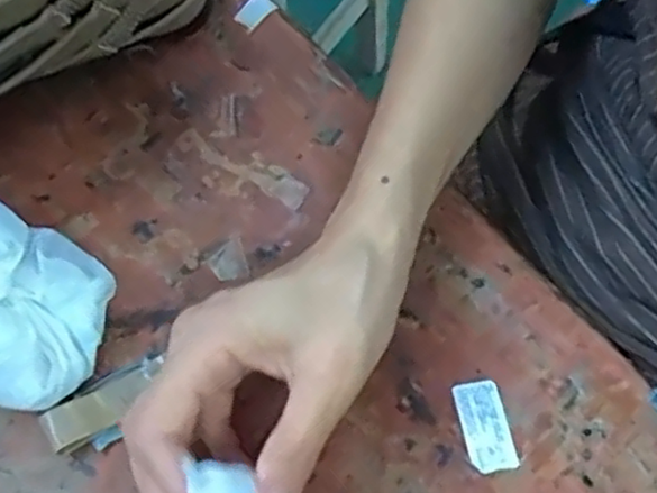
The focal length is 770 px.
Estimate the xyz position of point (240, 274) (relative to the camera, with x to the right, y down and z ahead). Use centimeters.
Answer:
(-4.3, 1.4, 38.1)

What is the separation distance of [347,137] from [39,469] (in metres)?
0.22

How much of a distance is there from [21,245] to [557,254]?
10.83 inches

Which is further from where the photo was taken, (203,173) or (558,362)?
(203,173)

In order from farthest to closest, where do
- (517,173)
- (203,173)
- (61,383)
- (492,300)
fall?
(517,173) > (203,173) > (492,300) > (61,383)

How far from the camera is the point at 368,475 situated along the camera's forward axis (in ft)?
1.08

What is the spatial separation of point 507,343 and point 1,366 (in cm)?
22.2

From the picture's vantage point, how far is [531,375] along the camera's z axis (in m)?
0.35

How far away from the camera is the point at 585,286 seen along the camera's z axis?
41.1cm

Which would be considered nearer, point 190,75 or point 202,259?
point 202,259

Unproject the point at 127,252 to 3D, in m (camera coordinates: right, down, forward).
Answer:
(-0.101, 0.003, 0.387)

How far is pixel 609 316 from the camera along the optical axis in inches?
15.97

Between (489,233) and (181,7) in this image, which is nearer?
(489,233)

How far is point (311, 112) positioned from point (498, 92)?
10.1 centimetres

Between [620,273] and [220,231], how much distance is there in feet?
0.68

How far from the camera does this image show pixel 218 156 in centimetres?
41.4

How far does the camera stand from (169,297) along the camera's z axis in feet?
1.24

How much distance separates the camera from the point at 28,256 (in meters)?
0.33

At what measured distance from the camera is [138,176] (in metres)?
0.41

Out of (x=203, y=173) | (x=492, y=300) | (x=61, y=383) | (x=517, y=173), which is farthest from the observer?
(x=517, y=173)

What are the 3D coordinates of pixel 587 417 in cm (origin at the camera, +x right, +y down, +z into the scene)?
(11.6, 7.6, 34.0)

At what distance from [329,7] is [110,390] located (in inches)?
37.58

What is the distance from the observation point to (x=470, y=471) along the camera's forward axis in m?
0.33
